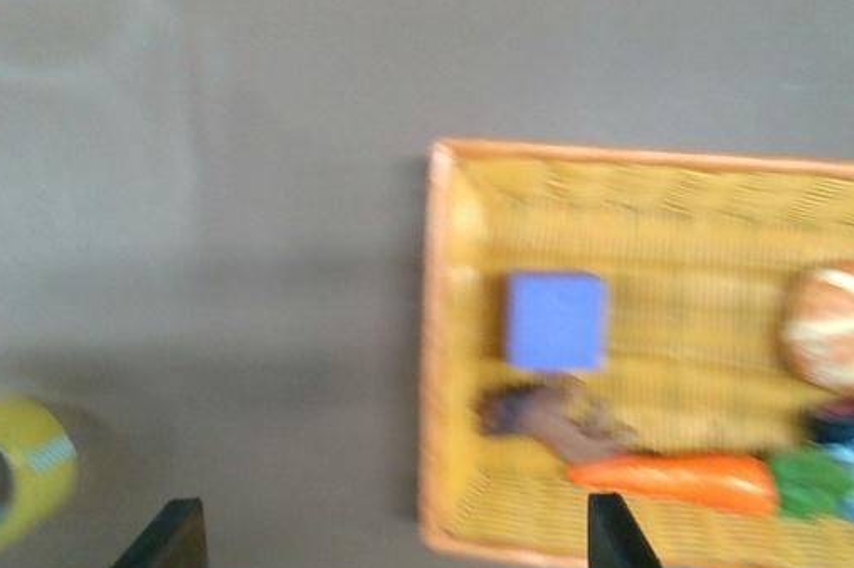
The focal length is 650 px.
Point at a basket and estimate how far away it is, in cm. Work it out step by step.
Pixel: (698, 241)
Endpoints: (692, 567), (717, 154)
Size in pixels = √((717 − 692)² + (567 − 154)²) = 414 px
Real size ≈ 28.2 cm
Depth = focal length × real size / size in pixels = 650 × 28.2 / 414 = 44.3 cm
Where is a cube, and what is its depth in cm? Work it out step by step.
Pixel: (557, 308)
Endpoints: (506, 321), (606, 321)
Size in pixels = 606 − 506 = 100 px
Real size ≈ 6.6 cm
Depth = focal length × real size / size in pixels = 650 × 6.6 / 100 = 42.9 cm
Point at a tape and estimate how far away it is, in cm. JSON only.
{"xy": [7, 442], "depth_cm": 48.0}
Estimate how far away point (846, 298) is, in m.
0.45
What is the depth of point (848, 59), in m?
0.47
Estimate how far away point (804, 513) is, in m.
0.46
